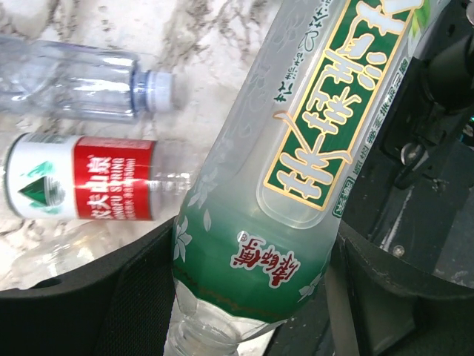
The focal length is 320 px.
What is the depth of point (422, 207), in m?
0.329
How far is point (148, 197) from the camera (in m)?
0.225
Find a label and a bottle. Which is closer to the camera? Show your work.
Label: pixel (76, 176), depth ≈ 21.3 cm
Bottle: pixel (48, 78), depth ≈ 24.6 cm
Compare the depths: 21.3 < 24.6
Closer: label
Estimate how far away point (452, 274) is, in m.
0.333
